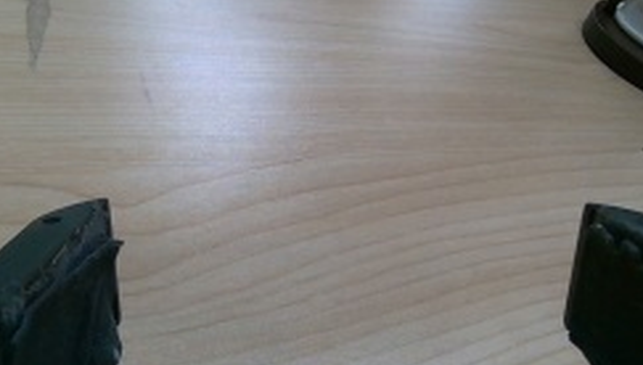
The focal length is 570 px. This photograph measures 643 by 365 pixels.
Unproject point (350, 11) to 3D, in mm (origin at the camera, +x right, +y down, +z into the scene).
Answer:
(13, -80, 276)

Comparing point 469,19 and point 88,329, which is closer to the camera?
point 88,329

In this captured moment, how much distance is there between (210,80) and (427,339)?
11.8cm

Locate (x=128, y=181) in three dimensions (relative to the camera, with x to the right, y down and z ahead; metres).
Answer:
(-0.054, 0.000, 0.159)

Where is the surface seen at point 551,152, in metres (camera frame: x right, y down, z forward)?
(0.089, -0.011, 0.230)

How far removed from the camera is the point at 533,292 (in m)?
0.169

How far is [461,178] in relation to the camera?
202 millimetres

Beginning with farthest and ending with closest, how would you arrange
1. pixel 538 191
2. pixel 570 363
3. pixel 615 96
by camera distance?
pixel 615 96
pixel 538 191
pixel 570 363

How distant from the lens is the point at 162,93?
0.193 metres

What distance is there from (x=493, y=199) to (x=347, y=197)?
2.08 inches

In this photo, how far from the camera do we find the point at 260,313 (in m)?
0.138

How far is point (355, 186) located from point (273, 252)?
0.042 meters

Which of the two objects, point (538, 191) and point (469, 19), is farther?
point (469, 19)

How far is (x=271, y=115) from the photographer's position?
200mm

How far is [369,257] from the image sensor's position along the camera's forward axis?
0.529ft

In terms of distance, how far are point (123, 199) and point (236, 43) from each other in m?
0.098

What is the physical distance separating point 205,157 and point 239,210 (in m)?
0.024

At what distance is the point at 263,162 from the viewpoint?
0.589 feet

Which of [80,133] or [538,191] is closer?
[80,133]

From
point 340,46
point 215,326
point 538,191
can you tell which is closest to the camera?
point 215,326

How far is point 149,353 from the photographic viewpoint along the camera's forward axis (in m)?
0.122

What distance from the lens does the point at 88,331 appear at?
0.081 metres

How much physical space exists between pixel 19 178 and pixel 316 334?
8.9 centimetres
